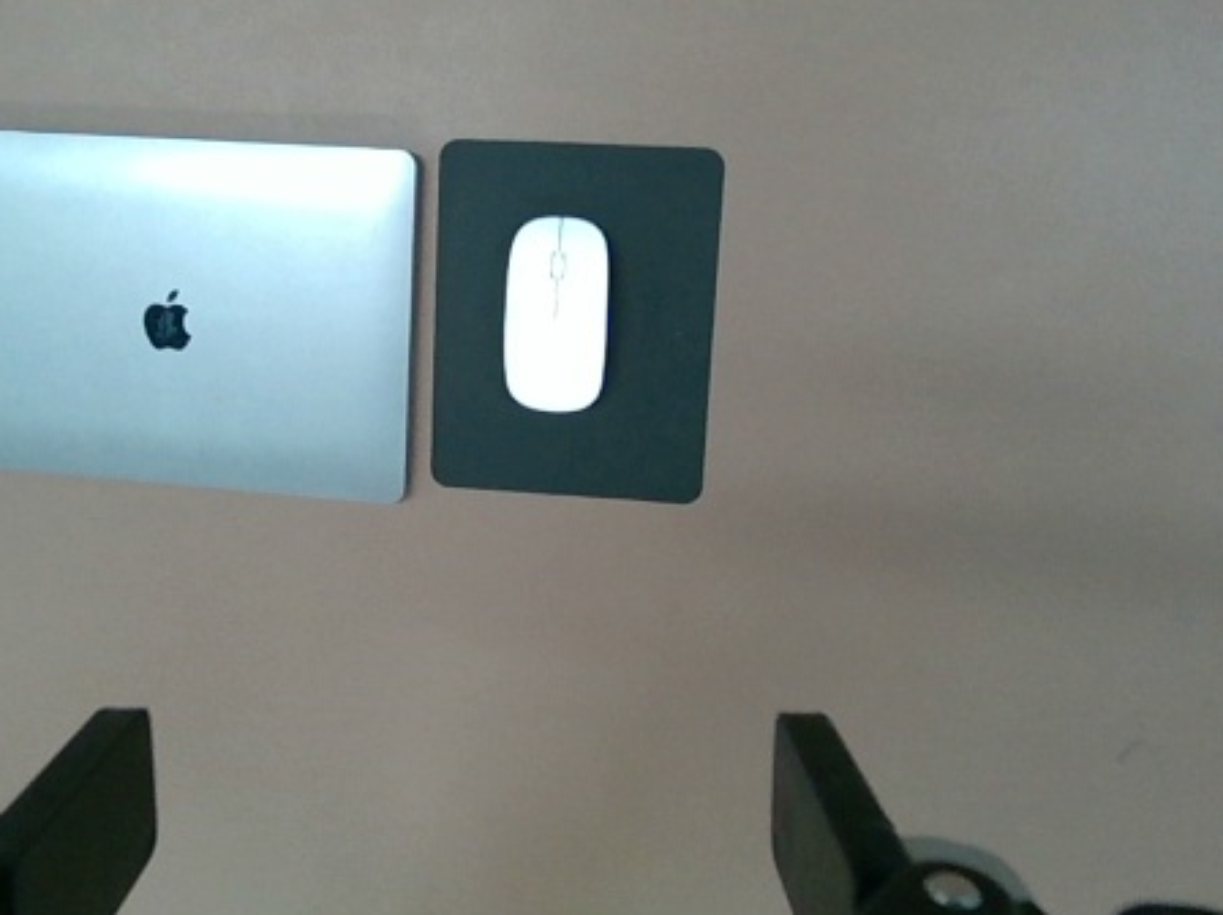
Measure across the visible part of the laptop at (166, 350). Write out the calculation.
True size ~ 20.9 cm
Opposite edges: (160, 479), (176, 139)
Size in the image = sqrt((176 - 160)**2 + (479 - 139)**2) = 340 px
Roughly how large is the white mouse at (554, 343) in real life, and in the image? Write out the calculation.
True size ~ 11.4 cm
Opposite edges: (552, 412), (560, 216)
Size in the image = sqrt((560 - 552)**2 + (412 - 216)**2) = 196 px
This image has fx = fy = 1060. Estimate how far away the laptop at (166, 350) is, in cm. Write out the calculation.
Depth = focal length * true size / size in the image = 1060 * 20.9 / 340 = 65.2 cm
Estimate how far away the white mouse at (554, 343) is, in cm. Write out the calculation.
Depth = focal length * true size / size in the image = 1060 * 11.4 / 196 = 61.7 cm
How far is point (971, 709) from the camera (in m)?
0.633
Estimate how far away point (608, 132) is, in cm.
60.3
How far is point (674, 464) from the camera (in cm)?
62.9
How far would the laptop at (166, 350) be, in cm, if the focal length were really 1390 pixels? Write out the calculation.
Depth = focal length * true size / size in the image = 1390 * 20.9 / 340 = 85.4 cm
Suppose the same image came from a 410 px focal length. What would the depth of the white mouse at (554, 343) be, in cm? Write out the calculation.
Depth = focal length * true size / size in the image = 410 * 11.4 / 196 = 23.8 cm
